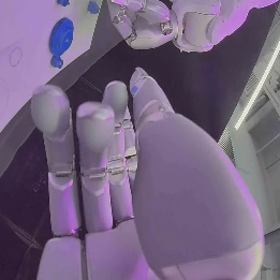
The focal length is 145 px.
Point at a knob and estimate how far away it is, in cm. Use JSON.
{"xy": [61, 38], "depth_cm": 20.4}
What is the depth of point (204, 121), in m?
1.34
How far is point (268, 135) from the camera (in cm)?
241.2
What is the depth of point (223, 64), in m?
1.14
